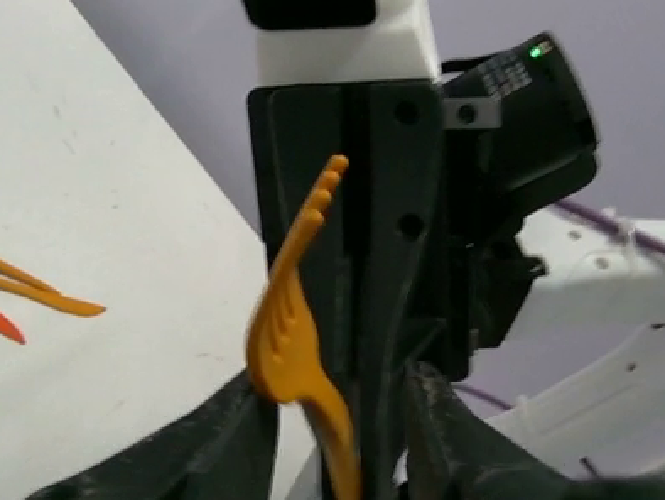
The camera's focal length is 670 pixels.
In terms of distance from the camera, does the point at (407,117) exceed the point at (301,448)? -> Nope
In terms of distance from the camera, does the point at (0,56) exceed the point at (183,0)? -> Nope
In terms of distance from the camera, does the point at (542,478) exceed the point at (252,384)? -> Nope
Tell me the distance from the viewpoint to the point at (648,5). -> 26.4 inches
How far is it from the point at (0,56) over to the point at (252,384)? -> 24.4 inches
